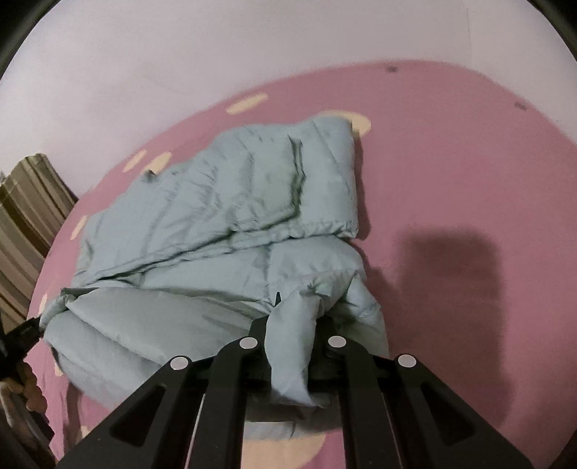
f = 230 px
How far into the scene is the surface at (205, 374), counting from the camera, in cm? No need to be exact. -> 6 cm
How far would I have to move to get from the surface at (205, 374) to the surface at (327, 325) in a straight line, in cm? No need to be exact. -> 5 cm
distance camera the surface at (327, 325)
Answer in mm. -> 90 mm
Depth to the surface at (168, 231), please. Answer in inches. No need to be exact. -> 8 in
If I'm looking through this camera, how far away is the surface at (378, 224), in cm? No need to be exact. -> 18 cm
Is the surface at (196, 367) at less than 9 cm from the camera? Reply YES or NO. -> YES
